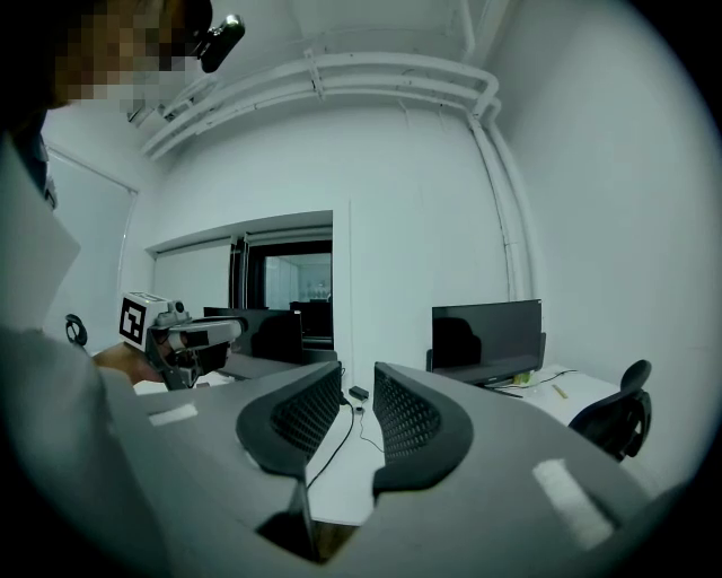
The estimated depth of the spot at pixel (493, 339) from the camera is 63.6 centimetres.
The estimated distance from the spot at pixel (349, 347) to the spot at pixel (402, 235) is 68.6 centimetres.
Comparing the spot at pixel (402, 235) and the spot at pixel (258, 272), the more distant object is the spot at pixel (258, 272).
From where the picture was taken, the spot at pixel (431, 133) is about 100.0 centimetres away.
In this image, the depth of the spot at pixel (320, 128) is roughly 103.9 centimetres.
